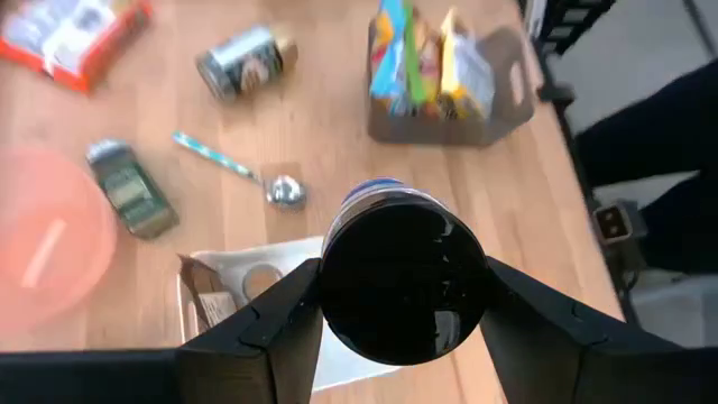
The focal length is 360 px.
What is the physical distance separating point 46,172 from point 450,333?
43.8 centimetres

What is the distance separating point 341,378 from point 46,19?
0.53 metres

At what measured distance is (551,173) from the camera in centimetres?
49.5

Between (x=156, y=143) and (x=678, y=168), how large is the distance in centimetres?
94.4

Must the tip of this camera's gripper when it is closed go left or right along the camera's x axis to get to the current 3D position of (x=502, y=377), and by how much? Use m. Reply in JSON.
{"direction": "right", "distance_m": 0.024}

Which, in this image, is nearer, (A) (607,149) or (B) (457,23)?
(B) (457,23)

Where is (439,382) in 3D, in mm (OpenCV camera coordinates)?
(85, 193, 397)

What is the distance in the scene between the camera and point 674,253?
763mm

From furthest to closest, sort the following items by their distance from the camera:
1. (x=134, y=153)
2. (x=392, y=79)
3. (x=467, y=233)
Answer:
(x=134, y=153) > (x=392, y=79) > (x=467, y=233)

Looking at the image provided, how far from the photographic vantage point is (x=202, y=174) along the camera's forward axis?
427 mm

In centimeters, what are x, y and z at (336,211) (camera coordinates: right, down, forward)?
(-3.1, 0.7, 43.6)

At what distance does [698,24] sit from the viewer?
1.85 meters

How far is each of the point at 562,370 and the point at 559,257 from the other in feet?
1.49

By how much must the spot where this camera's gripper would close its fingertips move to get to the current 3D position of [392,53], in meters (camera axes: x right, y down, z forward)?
(0.020, -0.173, 0.256)

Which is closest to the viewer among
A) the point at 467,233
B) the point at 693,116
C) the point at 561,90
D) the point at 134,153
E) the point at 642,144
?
the point at 467,233

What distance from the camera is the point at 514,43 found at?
17.57 inches

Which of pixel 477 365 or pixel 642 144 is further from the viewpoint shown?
pixel 642 144

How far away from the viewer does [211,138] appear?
441mm

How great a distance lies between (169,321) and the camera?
0.38 metres

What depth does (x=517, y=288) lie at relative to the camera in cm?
8.1

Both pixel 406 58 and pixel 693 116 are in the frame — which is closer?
pixel 406 58

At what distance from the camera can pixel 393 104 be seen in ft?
1.20

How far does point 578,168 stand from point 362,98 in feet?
1.03

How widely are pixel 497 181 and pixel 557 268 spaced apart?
0.13 metres

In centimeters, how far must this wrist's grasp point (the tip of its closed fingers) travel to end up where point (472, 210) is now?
37.6

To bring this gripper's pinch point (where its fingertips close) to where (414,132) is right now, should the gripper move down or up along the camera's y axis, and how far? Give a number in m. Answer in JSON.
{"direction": "up", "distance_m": 0.103}

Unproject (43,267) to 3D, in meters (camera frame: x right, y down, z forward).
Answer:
(-0.329, 0.064, 0.371)
